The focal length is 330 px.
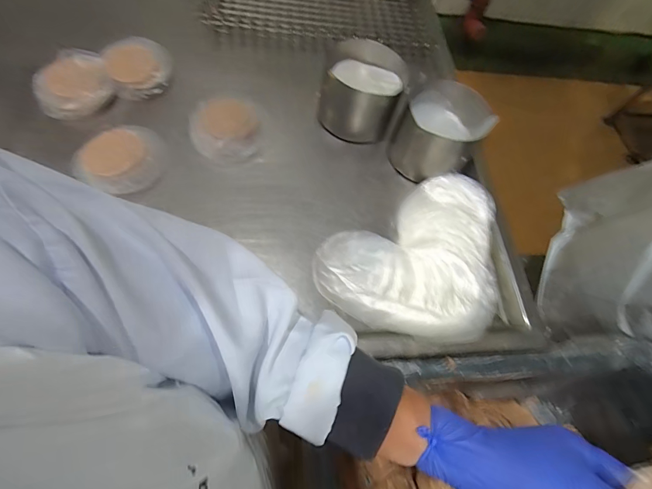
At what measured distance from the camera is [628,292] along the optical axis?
25.09 inches

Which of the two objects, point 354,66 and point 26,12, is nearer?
point 354,66

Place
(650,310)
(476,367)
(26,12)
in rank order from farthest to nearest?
(26,12), (650,310), (476,367)

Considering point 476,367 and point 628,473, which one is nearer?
point 628,473

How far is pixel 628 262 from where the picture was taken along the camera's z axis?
2.167 feet

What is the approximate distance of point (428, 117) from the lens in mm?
596

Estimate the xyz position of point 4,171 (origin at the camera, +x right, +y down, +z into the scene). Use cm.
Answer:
(-14.1, -3.2, 14.5)

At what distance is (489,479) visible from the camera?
223mm

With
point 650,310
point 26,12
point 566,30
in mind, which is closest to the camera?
point 650,310

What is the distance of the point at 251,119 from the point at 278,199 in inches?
5.50

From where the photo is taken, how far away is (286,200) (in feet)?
1.775

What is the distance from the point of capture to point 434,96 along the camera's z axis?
0.573 m

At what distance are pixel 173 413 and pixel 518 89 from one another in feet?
7.475

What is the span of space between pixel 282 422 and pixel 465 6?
8.544ft

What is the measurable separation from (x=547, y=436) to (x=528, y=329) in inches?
10.56

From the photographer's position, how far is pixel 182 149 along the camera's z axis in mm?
538

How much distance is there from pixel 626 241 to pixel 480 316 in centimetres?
48.0

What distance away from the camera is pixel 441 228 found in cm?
51.3

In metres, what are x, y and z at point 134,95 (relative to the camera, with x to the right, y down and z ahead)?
(-0.335, -0.262, 0.579)

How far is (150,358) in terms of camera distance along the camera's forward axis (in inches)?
7.38

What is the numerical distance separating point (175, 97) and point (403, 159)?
41.6cm

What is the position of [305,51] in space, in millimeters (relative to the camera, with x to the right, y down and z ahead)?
(-44, -418, 716)

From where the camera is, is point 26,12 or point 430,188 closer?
point 430,188
